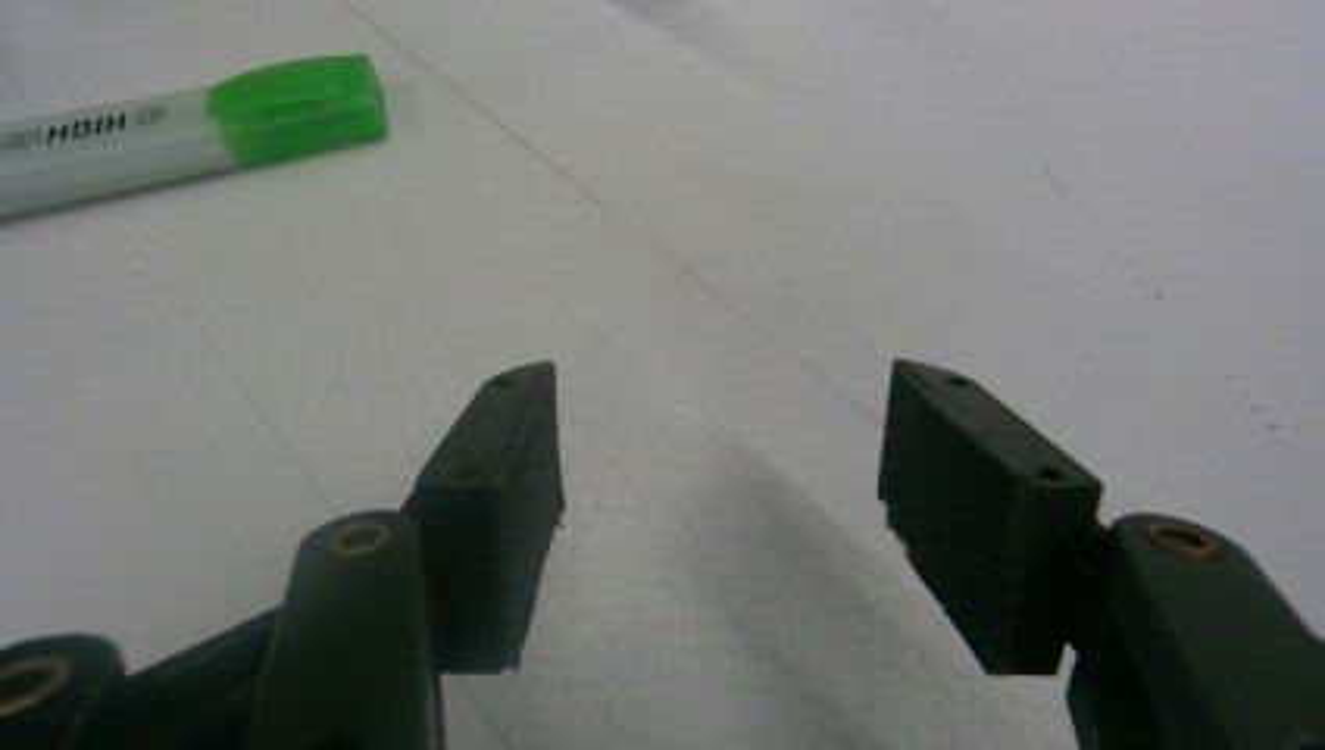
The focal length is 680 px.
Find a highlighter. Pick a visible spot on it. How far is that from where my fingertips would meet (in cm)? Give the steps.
Where the fingertips would meet: pixel (715, 414), depth ~ 11.2 cm
Highlighter: pixel (185, 129), depth ~ 17.4 cm
Ahead = object depth - fingertip depth = 17.4 - 11.2 = 6.2 cm
Right of the fingertips ~ -13.1 cm
Down from the fingertips ~ -7.0 cm
Straight-line distance = sqrt(ahead**2 + right**2 + down**2) = sqrt(6.2**2 + (-13.1)**2 + (-7.0)**2) = 16.1 cm
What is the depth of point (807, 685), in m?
0.122
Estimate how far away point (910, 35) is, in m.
0.202
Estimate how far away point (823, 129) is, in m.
0.186
